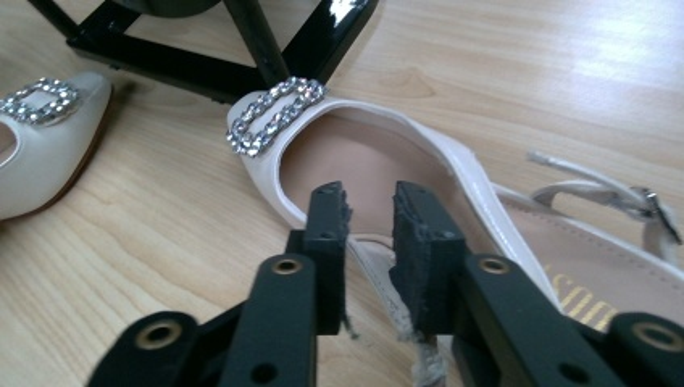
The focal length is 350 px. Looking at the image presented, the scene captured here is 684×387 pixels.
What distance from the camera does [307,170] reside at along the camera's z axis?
0.193 m

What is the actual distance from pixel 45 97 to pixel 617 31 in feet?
1.234

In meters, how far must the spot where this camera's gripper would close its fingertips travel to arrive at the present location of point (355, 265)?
0.075

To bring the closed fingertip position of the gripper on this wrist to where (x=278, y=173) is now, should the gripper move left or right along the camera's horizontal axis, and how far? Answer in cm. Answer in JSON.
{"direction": "left", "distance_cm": 4.0}

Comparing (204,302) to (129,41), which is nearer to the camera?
(204,302)

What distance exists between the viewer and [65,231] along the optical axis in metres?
0.235

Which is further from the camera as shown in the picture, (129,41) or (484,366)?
(129,41)

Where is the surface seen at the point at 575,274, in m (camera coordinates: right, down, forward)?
(0.099, 0.035, 0.147)

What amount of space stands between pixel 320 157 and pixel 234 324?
134mm

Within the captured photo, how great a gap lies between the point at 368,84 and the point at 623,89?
14.6cm

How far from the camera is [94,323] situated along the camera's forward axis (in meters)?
0.198

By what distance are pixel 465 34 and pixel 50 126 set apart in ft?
0.935

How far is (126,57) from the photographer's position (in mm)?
294

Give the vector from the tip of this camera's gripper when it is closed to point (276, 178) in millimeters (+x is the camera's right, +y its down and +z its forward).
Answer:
(-41, -14, 63)

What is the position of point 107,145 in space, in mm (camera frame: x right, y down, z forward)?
(-178, -36, 266)

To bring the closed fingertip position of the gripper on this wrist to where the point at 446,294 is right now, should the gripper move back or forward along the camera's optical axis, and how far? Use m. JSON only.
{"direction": "back", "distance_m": 0.035}

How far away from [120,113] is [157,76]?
4.2cm

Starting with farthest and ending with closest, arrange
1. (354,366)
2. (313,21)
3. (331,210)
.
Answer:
(313,21)
(354,366)
(331,210)

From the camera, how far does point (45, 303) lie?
8.33 inches

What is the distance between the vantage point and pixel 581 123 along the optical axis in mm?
189

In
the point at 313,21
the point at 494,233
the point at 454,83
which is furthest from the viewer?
the point at 313,21

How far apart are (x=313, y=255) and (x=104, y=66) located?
345mm

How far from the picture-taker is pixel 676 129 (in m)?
0.176

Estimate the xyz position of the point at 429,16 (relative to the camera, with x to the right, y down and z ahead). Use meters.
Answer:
(0.064, -0.128, 0.253)

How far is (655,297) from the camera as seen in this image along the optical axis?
4.98 inches

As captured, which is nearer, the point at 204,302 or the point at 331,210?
the point at 331,210

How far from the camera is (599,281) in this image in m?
0.140
